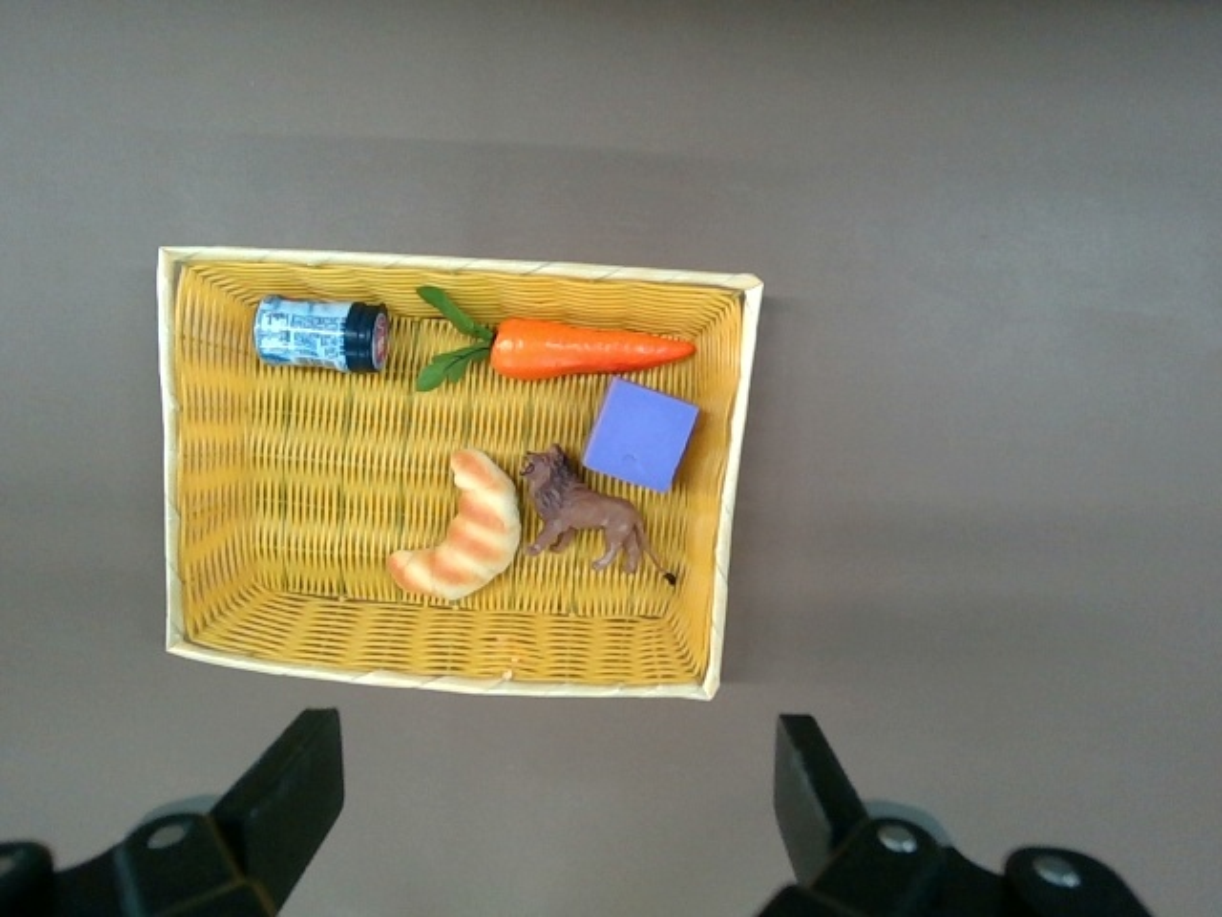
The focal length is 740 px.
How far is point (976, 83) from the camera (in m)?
0.521
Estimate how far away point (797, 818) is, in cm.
12.9
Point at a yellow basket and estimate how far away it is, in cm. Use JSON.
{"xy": [302, 472], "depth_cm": 55.6}
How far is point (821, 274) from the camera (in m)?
0.540
